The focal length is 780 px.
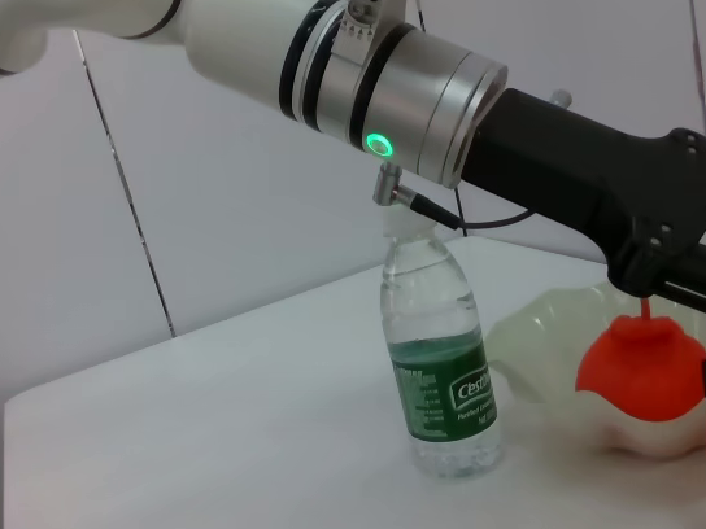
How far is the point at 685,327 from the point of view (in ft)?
1.902

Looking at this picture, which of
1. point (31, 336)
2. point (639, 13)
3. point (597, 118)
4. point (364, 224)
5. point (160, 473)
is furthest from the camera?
point (364, 224)

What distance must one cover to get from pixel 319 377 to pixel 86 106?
0.405 metres

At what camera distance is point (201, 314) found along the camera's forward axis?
946 mm

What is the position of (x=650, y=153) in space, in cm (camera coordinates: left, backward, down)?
(-12.7, -33.7, -4.7)

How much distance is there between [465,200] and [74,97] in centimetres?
49.2

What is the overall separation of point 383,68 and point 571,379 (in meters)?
0.313

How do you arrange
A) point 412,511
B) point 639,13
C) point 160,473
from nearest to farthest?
point 412,511 < point 160,473 < point 639,13

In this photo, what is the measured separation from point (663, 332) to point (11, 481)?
0.514 metres

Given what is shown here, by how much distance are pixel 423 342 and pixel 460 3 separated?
56.4 centimetres

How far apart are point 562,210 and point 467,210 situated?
702 mm

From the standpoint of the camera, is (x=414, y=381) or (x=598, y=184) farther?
(x=414, y=381)

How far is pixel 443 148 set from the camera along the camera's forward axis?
341mm

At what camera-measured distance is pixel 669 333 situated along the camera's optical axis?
47.2 cm

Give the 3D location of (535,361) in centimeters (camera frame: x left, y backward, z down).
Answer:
(-13.2, -56.8, 7.0)

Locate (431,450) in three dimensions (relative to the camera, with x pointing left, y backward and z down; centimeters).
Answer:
(-4.9, -49.2, 11.6)

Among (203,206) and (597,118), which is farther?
(203,206)

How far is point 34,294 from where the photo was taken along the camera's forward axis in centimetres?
87.2

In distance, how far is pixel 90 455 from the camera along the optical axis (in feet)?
2.167

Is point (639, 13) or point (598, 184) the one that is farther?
point (639, 13)

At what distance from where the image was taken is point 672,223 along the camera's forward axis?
323mm

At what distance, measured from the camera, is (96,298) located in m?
0.897

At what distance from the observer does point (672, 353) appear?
0.465 m
